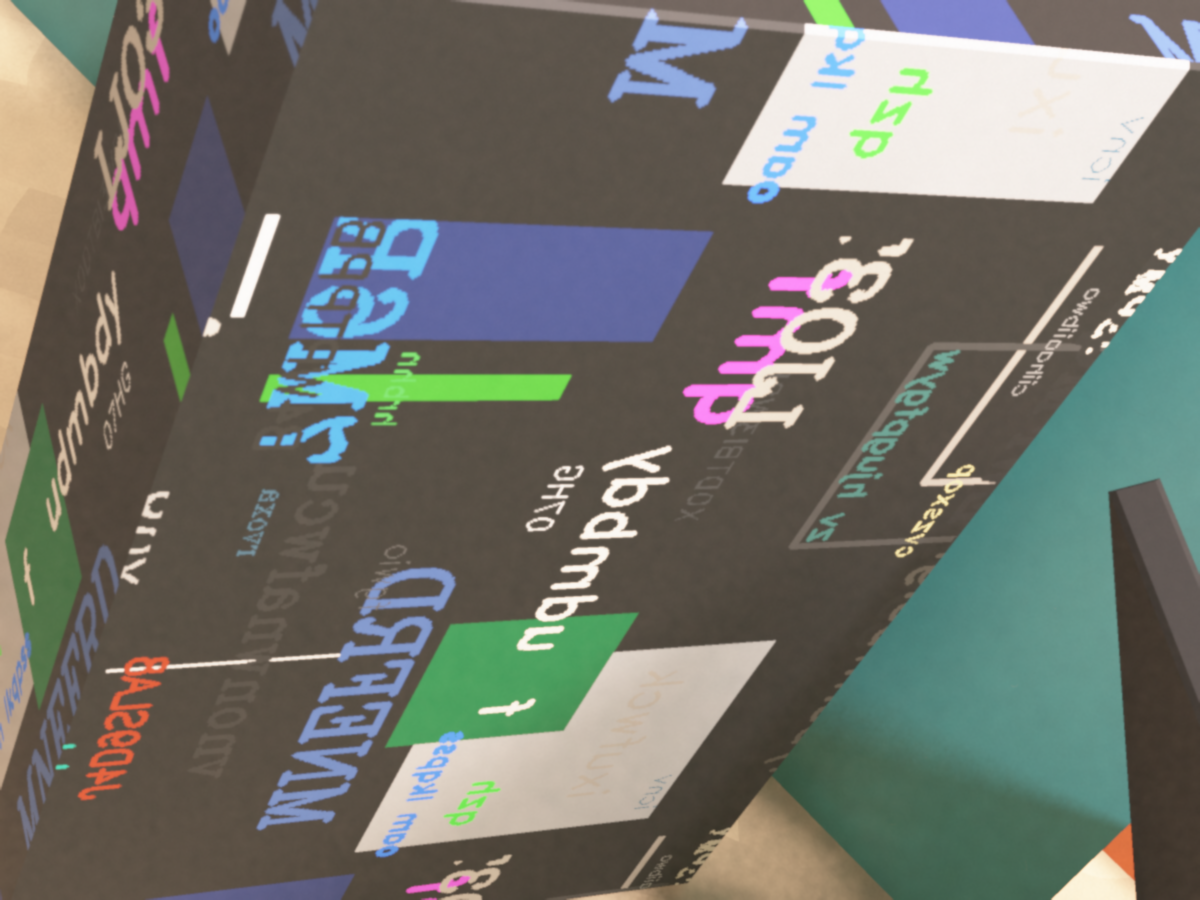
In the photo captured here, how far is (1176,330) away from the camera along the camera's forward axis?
0.37m

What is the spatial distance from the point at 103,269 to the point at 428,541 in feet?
0.20

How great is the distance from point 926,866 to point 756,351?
0.19 metres

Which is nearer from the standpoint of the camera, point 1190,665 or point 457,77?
point 457,77

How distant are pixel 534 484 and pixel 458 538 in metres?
0.01

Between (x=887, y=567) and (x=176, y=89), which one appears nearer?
(x=176, y=89)

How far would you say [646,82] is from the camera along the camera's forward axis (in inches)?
9.91

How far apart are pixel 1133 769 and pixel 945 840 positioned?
0.270ft

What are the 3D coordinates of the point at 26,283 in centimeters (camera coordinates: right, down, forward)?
(-13.5, -3.9, 49.4)

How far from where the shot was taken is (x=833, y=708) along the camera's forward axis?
459 mm

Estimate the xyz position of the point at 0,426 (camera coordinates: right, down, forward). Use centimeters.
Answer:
(-13.3, -0.5, 46.4)

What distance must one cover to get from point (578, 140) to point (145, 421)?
74 millimetres

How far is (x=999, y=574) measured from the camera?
0.41 metres

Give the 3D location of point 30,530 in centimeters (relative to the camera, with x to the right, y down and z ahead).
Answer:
(-9.3, 1.3, 34.3)

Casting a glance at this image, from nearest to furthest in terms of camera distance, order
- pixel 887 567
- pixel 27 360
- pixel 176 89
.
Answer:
pixel 176 89, pixel 27 360, pixel 887 567

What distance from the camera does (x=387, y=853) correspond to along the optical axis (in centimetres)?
39.2

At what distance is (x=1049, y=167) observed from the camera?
0.29 meters

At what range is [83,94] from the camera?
545 mm

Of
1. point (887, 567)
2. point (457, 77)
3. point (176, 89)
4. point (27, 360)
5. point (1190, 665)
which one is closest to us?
point (457, 77)

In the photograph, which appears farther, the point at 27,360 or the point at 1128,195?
the point at 27,360

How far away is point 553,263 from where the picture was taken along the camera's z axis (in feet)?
0.90

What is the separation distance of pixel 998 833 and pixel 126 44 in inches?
9.98

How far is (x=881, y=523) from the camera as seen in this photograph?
1.164ft
